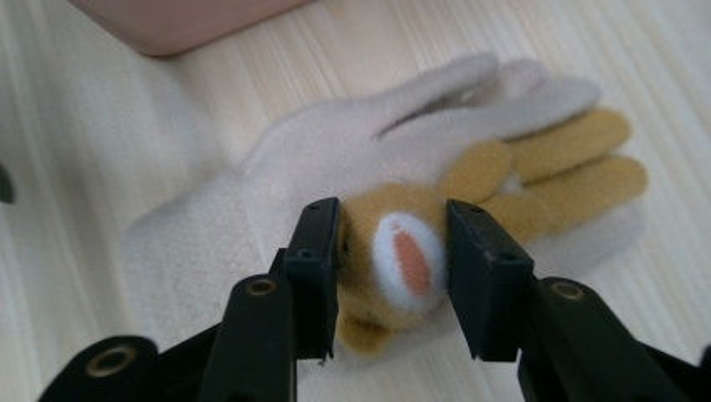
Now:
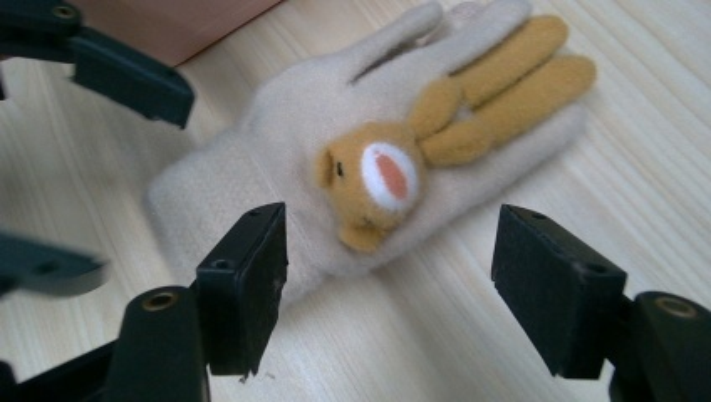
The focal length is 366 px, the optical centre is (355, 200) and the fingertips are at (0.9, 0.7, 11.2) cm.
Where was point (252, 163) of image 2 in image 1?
[246, 219]
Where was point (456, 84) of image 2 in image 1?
[507, 151]
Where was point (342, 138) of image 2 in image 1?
[355, 200]
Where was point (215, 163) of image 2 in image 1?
[206, 212]
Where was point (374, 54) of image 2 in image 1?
[410, 106]
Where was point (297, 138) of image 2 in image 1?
[301, 196]
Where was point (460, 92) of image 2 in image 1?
[511, 161]
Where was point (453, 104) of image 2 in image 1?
[501, 172]
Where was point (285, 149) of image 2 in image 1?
[285, 209]
